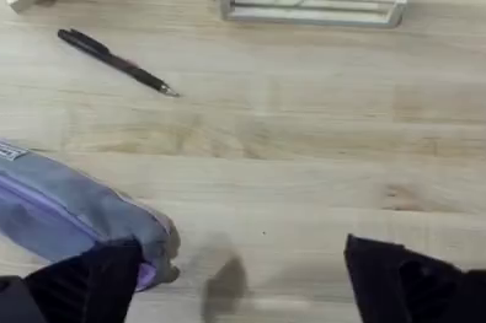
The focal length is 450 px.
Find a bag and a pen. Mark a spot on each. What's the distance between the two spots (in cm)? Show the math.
Bag: pixel (53, 209), depth ~ 34.4 cm
Pen: pixel (91, 47), depth ~ 46.8 cm
Offset in the image plane ~ 17.1 cm
Depth offset = 46.8 - 34.4 = 12.4 cm
Straight-line distance = sqrt(offset in the image plane**2 + depth offset**2) = sqrt(17.1**2 + 12.4**2) = 21.1 cm
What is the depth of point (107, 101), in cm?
46.4
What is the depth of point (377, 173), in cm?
44.3
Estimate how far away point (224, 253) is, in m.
0.432
